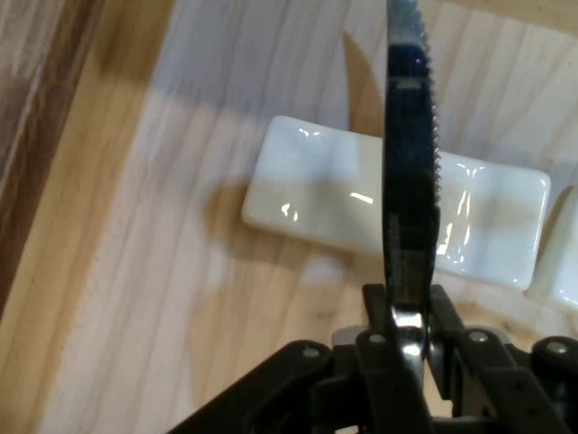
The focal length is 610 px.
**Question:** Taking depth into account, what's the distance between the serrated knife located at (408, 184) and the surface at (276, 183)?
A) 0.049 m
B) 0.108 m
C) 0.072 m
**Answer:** C

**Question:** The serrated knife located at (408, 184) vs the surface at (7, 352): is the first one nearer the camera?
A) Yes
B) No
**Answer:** A

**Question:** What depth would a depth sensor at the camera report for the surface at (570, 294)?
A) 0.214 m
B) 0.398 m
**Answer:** A

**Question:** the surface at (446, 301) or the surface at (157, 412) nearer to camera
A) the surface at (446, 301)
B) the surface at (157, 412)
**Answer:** A

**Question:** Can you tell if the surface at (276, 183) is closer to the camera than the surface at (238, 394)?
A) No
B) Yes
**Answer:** A

